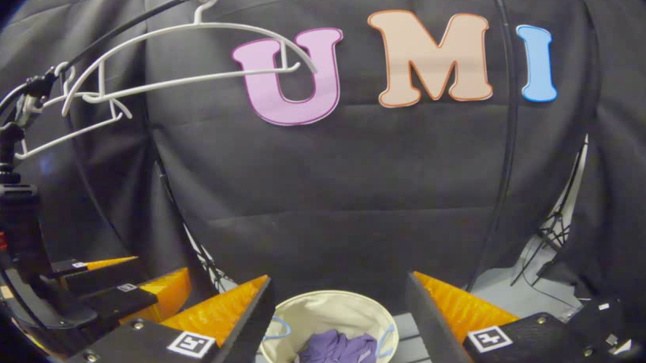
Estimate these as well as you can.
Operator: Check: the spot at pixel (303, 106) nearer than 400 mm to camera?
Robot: No.
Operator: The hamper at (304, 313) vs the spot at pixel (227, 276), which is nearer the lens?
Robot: hamper at (304, 313)
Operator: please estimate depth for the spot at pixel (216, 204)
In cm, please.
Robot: 78.2
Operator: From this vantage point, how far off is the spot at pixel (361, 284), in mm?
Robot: 956
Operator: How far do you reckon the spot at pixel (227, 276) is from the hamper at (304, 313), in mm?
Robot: 386
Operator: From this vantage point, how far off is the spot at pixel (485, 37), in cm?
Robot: 48.9
